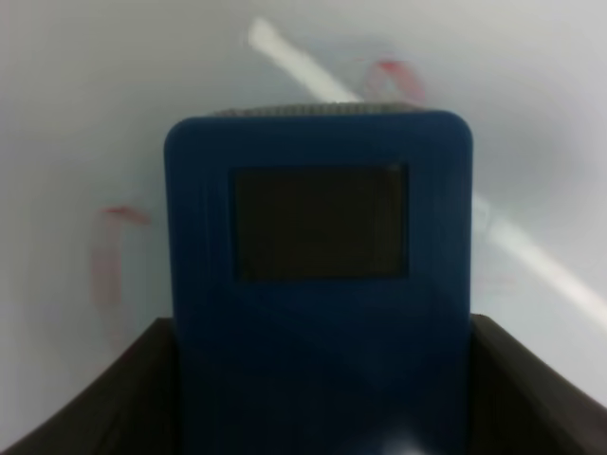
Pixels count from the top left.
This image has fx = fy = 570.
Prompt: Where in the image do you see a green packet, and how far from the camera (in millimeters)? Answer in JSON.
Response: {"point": null, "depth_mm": null}

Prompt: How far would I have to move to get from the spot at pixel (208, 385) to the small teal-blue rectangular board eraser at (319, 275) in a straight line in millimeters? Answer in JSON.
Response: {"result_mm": 27}

